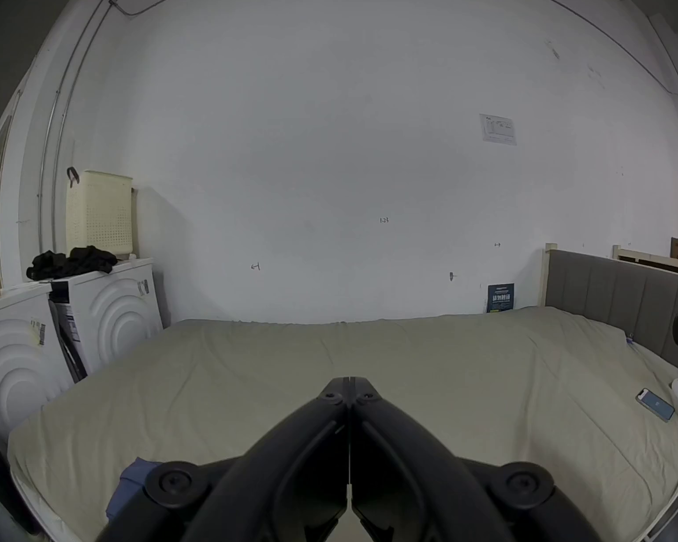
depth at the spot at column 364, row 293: 121.6 cm
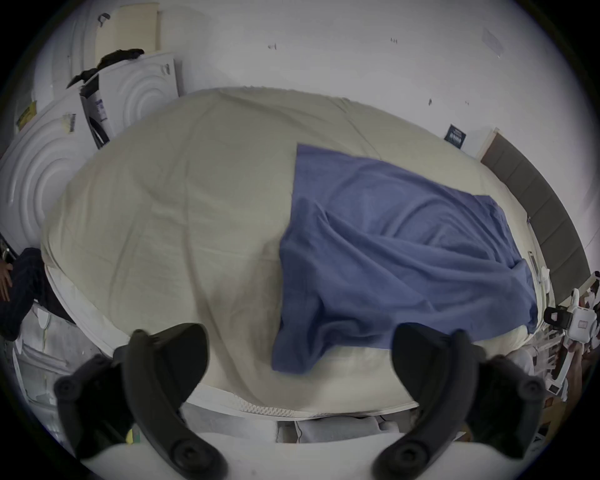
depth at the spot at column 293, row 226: 19.7 cm
